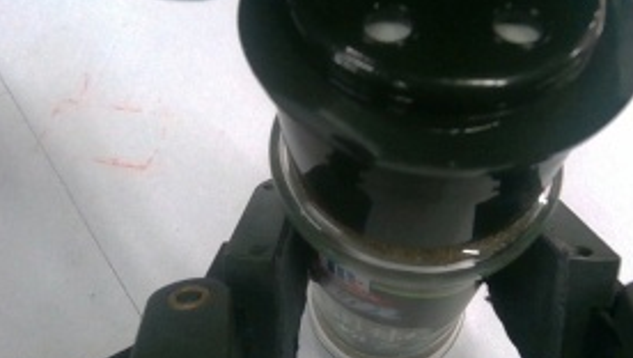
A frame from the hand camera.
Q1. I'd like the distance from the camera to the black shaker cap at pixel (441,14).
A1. 4.1 cm

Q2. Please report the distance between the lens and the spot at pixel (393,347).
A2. 9.1 cm

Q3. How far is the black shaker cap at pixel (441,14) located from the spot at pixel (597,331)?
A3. 5.1 cm

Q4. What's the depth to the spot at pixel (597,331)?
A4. 6.6 cm

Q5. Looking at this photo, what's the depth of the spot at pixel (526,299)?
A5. 7.8 cm

